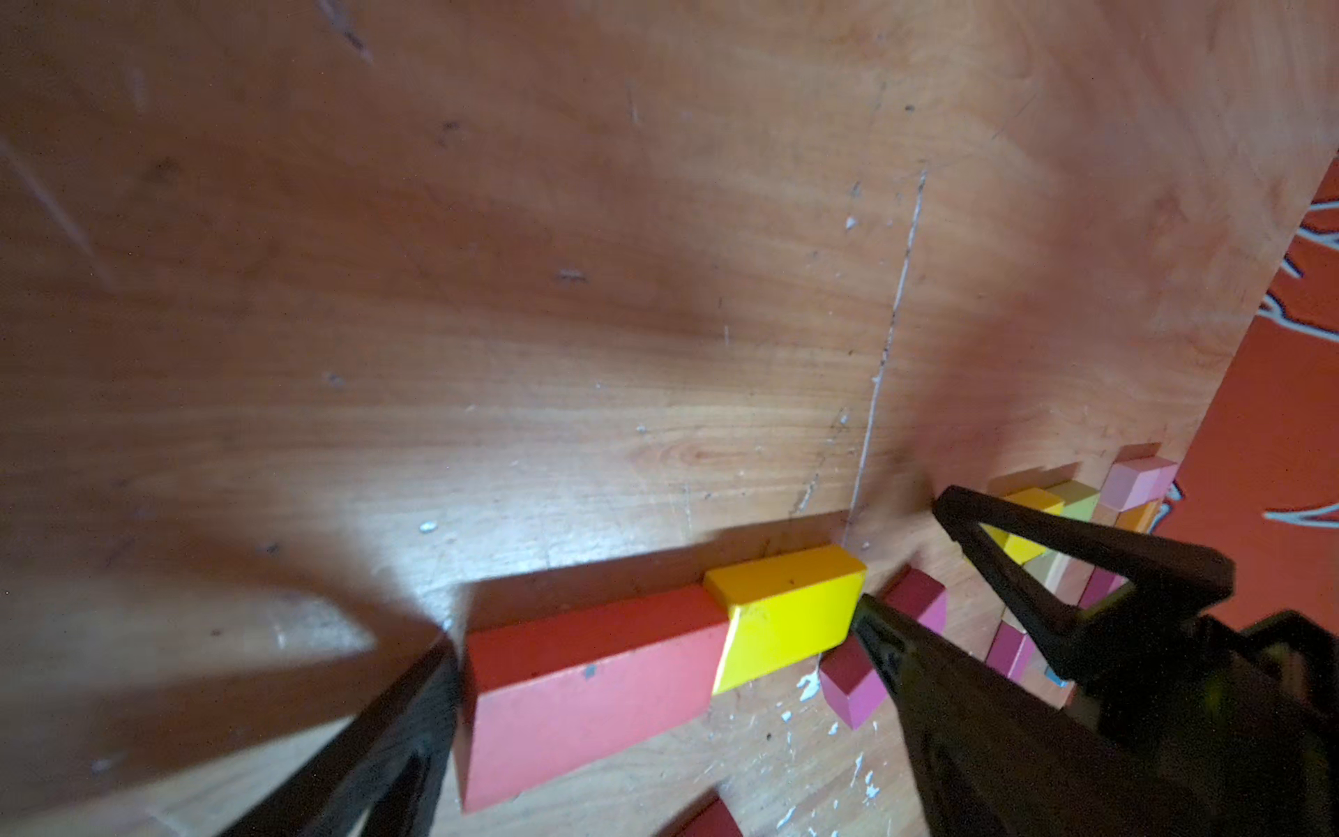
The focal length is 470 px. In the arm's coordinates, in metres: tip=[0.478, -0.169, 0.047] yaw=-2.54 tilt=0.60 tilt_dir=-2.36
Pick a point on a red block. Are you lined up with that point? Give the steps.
Red block: pixel (586, 681)
Where the gripper would land, going straight down: (642, 623)
Gap right in the picture: about -0.015 m
Gap up in the picture: about -0.004 m
Picture right, in the arm's axes = (cos(yaw), sin(yaw)) = (cos(-2.54), sin(-2.54)) = (-0.824, -0.566)
Picture up, in the arm's axes = (-sin(yaw), cos(yaw)) = (0.566, -0.824)
Move = gap right * picture right + gap up * picture up = -0.015 * (-0.824, -0.566) + (-0.004) * (0.566, -0.824) = (0.010, 0.012) m
Target = tip + move = (0.478, -0.169) + (0.010, 0.012) = (0.488, -0.157) m
Distance to move = sqrt(0.010^2 + 0.012^2) = 0.016 m
Lined up (within 0.02 m)? 0.016 < 0.02, so yes
